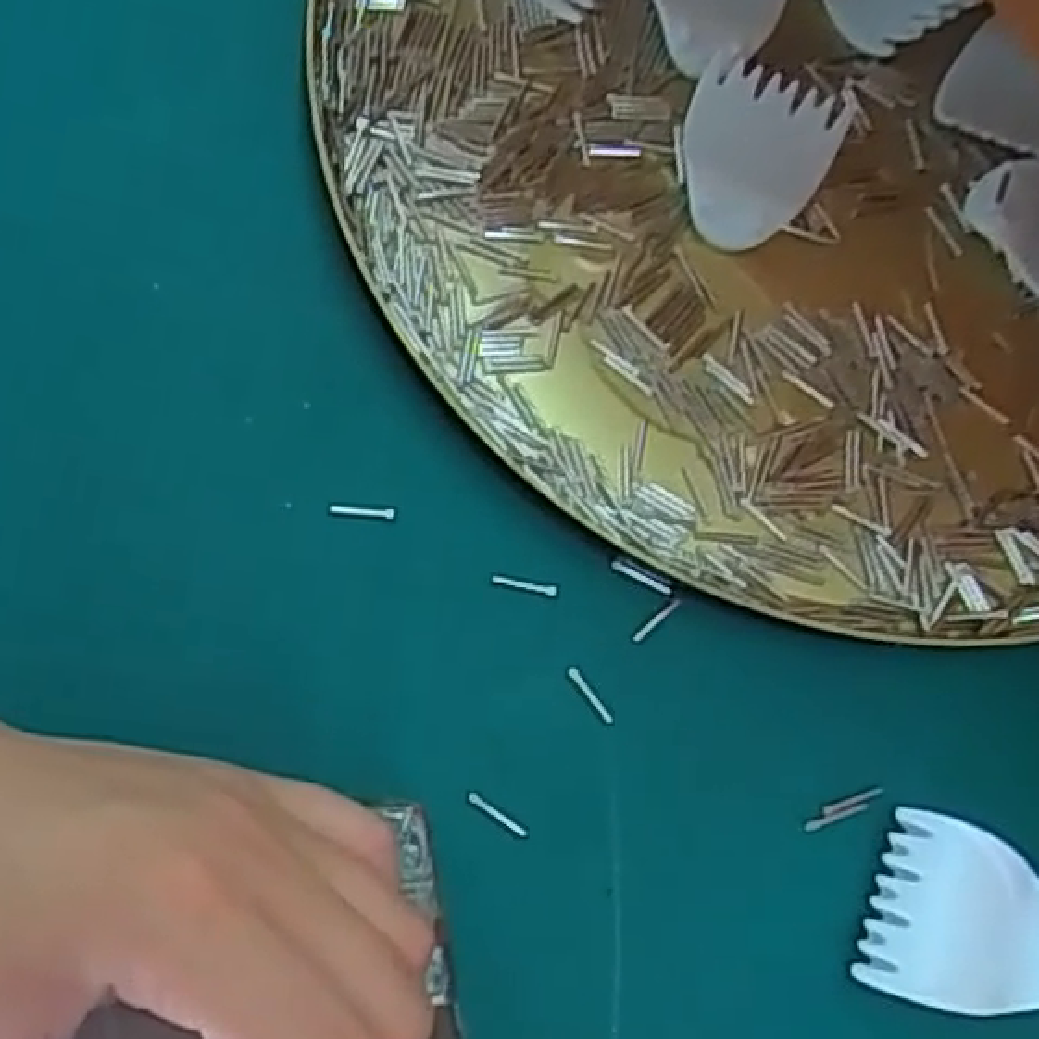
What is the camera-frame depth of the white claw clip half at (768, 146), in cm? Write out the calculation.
Edges: (779, 73), (725, 252)
Physical size parallel to the image plane ≈ 5.0 cm
Size in the image = √((779 − 725)² + (252 − 73)²) = 187 px
Focal length ≈ 1190 px
Distance = focal length × physical size / size in the image = 1190 × 5.0 / 187 = 31.8 cm
